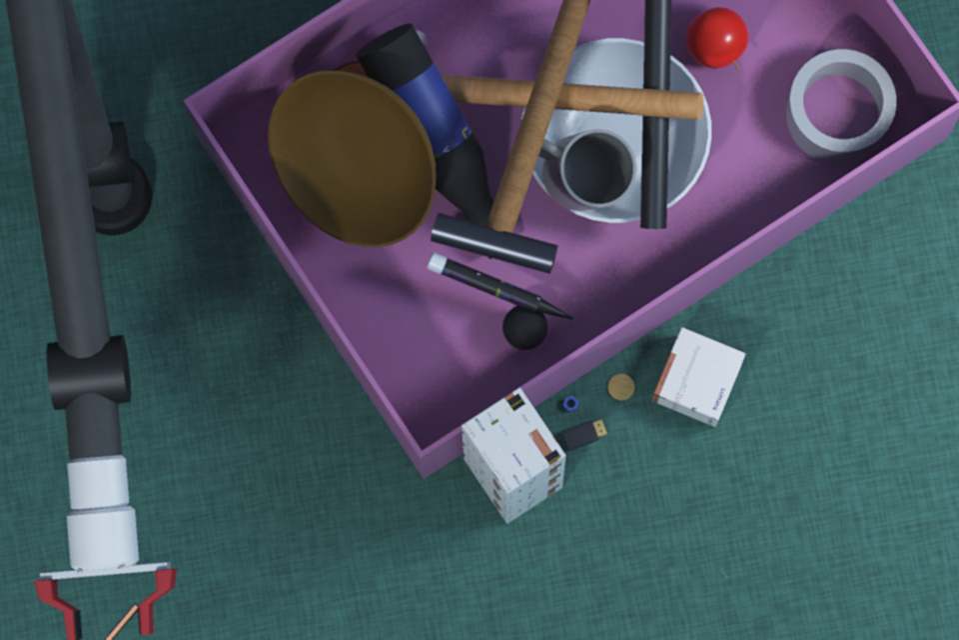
I'm curious how wide the bowl located at (353, 158) is.
(a) 0.18 m
(b) 0.30 m
(c) 0.10 m
(d) 0.06 m
Answer: (a) 0.18 m
Do you know how wide the mug is?
(a) 0.09 m
(b) 0.95 m
(c) 0.20 m
(d) 0.43 m
Answer: (a) 0.09 m
How much distance separates the camera from the hammer located at (521, 161)?
(a) 5.98 m
(b) 4.20 m
(c) 2.95 m
Answer: (c) 2.95 m
